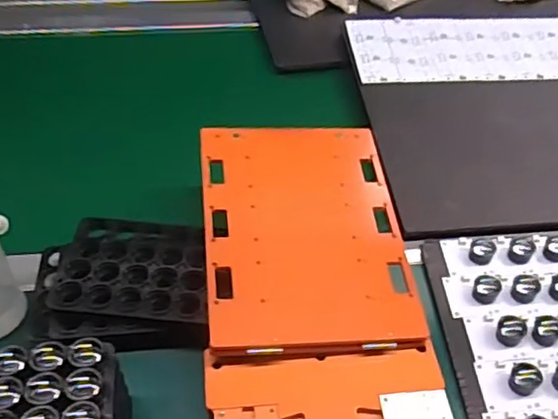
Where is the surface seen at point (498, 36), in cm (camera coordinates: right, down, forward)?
(27.5, -21.2, 78.8)

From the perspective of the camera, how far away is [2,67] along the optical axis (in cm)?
87.4

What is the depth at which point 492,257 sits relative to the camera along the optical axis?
0.53m

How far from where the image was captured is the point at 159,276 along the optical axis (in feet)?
1.57

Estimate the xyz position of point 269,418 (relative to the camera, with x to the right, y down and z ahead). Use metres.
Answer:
(-0.006, 0.143, 0.395)

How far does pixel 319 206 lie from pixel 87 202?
1.916 feet

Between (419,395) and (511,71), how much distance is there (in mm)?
477

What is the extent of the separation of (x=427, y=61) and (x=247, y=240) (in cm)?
39.3

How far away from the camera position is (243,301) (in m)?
0.44

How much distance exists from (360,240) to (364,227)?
0.01 meters

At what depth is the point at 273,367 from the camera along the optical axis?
0.42 metres

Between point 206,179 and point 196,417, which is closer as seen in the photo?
point 196,417

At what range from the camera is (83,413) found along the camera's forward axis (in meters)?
0.34

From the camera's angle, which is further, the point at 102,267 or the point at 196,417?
the point at 102,267

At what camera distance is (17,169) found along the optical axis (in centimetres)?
94.8

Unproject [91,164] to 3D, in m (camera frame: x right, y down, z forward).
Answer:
(-0.288, -0.065, 0.942)

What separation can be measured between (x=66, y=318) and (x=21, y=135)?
0.55 m

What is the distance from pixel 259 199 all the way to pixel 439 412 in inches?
8.85

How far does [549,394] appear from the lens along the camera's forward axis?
43.9cm

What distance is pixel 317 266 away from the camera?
0.47m

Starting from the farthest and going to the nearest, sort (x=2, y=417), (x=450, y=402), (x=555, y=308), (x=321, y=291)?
(x=555, y=308) > (x=321, y=291) > (x=450, y=402) > (x=2, y=417)

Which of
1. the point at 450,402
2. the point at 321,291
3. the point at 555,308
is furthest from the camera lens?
the point at 555,308
